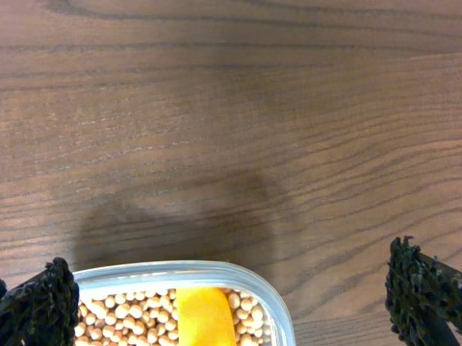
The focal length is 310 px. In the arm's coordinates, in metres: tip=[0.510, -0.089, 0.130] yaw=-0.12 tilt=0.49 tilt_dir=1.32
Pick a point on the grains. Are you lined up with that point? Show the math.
Grains: at (125, 312)
Going straight down, the gripper lands at: (210, 228)
Gap right in the picture ≈ -0.048 m
Gap up in the picture ≈ -0.040 m
Picture right, in the arm's axes = (cos(yaw), sin(yaw)) = (cos(-0.12), sin(-0.12)) = (0.993, -0.120)
Picture up, in the arm's axes = (-sin(yaw), cos(yaw)) = (0.120, 0.993)
Move = gap right · picture right + gap up · picture up = -0.048 · (0.993, -0.120) + (-0.040) · (0.120, 0.993) = (-0.052, -0.034) m
Target = tip + move = (0.510, -0.089) + (-0.052, -0.034) = (0.458, -0.123) m
Distance to move = √((-0.052)² + (-0.034)²) = 0.062 m
Lined up (within 0.02 m)? 0.062 ≥ 0.02, so no
